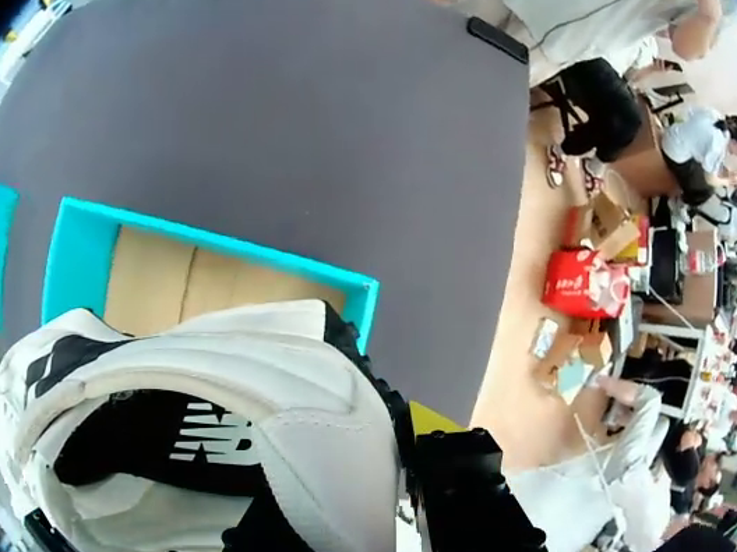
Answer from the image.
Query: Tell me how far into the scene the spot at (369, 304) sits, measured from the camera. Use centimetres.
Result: 24.6 centimetres
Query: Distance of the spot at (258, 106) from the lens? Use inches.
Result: 14.3 inches
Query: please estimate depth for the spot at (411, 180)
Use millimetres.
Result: 406 millimetres
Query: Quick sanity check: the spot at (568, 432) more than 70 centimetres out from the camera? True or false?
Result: True
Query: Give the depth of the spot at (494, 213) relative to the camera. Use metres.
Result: 0.433 metres
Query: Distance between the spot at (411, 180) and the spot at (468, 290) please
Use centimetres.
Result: 18.2 centimetres
